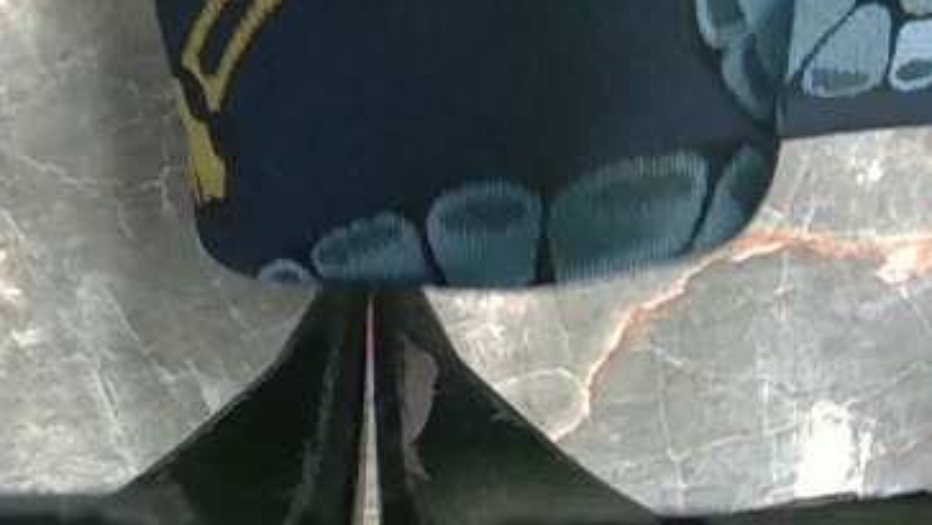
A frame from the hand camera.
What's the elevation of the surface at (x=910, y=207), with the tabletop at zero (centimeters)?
0.0 cm
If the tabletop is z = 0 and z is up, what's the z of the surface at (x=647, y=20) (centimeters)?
5.6 cm
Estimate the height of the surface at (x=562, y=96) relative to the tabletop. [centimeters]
5.5 cm
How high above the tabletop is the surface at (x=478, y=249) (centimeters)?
5.5 cm
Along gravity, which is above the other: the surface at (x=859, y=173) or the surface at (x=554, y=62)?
The surface at (x=554, y=62)
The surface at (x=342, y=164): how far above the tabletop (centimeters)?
4.8 cm
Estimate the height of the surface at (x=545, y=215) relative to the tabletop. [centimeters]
5.7 cm
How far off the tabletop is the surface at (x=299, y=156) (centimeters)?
4.6 cm
